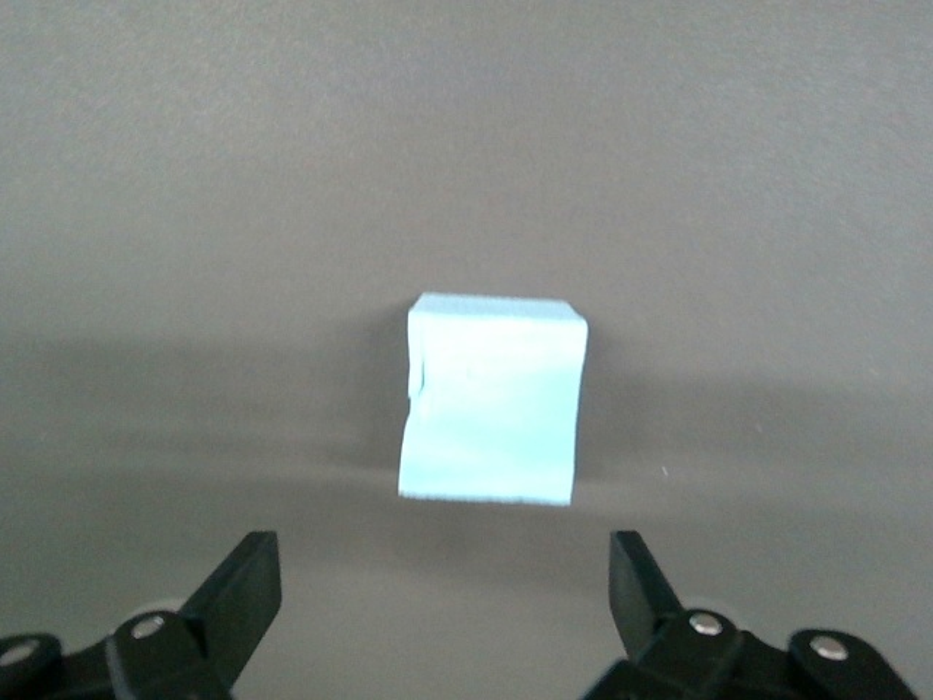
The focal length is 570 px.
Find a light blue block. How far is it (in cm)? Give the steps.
Position in the image: (497, 363)
Opposite edges: (408, 394), (577, 404)
Size in pixels = sqrt((577 - 408)**2 + (404 - 394)**2) = 169 px
Physical size ~ 5.7 cm
Depth = focal length * physical size / size in pixels = 570 * 5.7 / 169 = 19.2 cm
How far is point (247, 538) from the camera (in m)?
0.14
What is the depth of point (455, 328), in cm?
18.5
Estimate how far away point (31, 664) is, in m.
0.10
